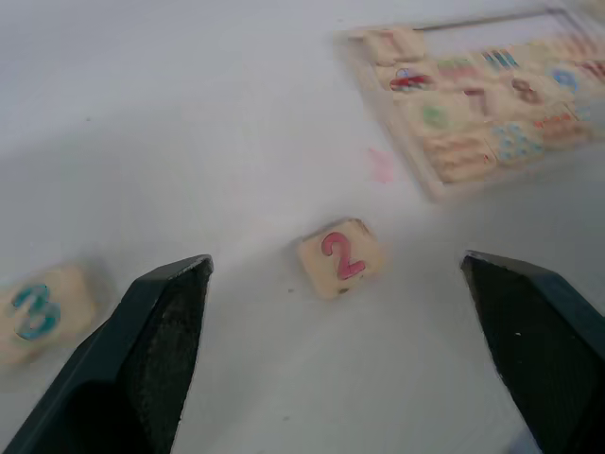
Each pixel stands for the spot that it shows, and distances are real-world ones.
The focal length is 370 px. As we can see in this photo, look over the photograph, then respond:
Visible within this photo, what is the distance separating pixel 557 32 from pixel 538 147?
11.5 centimetres

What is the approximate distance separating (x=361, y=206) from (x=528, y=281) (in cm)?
10.8

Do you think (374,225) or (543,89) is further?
(543,89)

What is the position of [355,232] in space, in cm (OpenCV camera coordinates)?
(2.4, 0.3, 17.1)

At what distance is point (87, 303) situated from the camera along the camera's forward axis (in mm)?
141

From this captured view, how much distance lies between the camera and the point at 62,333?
132 millimetres

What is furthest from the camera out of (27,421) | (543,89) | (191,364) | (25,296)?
(543,89)

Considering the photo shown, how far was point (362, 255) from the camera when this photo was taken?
6.57 inches

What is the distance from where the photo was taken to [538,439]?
7.0cm

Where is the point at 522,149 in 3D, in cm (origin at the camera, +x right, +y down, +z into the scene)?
(12.3, -4.3, 20.6)

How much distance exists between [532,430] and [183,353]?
71 mm

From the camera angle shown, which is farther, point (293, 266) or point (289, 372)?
point (293, 266)

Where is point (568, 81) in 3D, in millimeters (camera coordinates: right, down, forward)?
(171, -93, 237)

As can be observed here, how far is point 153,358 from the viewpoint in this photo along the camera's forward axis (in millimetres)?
64

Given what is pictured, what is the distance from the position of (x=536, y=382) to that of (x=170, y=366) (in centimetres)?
7.0

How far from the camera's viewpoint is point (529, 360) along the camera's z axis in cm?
7.3

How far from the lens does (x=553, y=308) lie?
0.067 metres

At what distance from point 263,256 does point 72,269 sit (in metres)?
0.075

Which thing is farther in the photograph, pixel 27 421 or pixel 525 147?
pixel 525 147

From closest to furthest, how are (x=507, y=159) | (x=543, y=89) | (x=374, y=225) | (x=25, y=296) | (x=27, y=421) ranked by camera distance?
(x=27, y=421), (x=25, y=296), (x=374, y=225), (x=507, y=159), (x=543, y=89)

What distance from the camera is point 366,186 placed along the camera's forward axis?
0.603 feet

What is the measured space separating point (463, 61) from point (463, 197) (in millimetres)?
97

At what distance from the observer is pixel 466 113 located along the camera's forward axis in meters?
0.210
